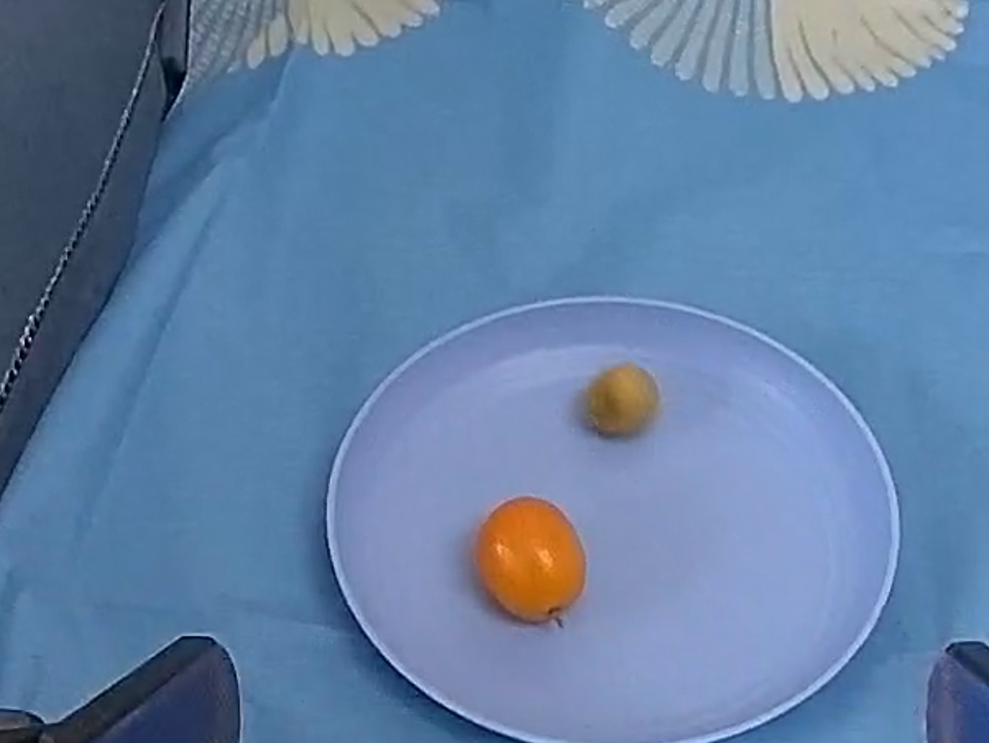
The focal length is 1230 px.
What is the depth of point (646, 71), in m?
0.61
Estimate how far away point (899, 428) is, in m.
0.47
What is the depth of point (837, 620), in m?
0.39
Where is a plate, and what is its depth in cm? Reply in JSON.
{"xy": [738, 536], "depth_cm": 42.3}
